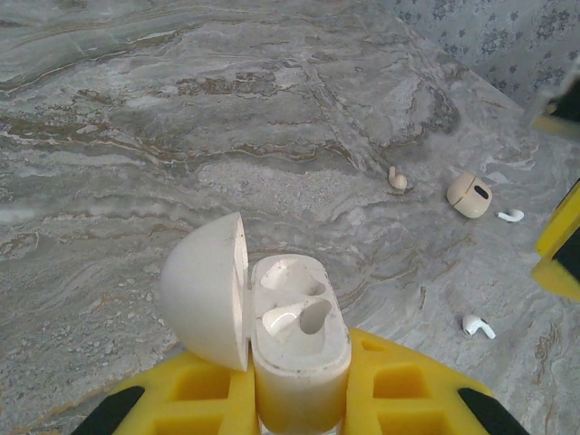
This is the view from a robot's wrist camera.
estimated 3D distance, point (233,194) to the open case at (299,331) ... 24.4cm
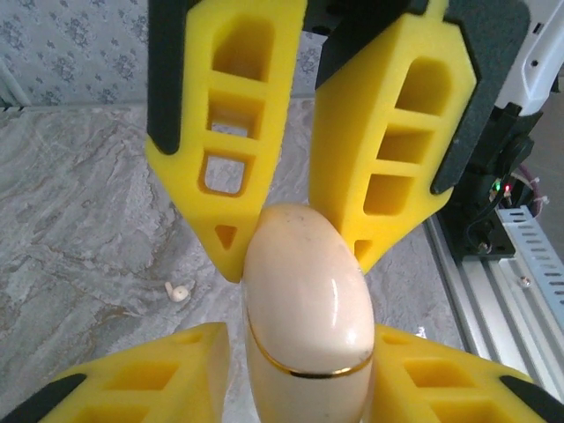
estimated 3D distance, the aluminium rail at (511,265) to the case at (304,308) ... 41.8cm
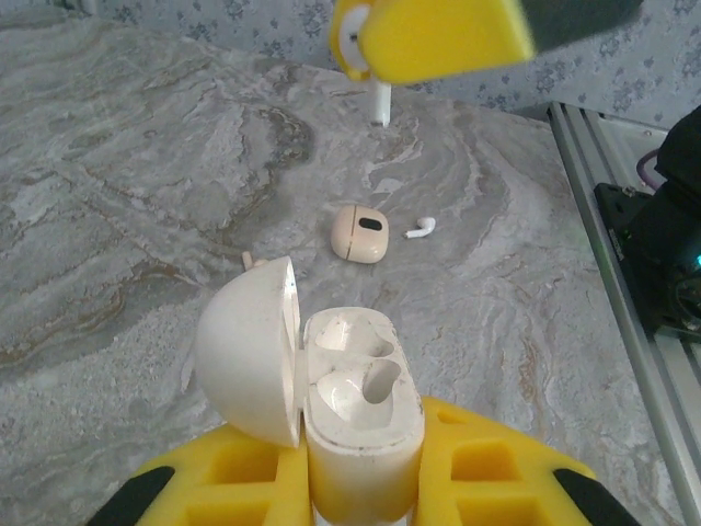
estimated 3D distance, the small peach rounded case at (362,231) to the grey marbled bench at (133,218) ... 17.7cm
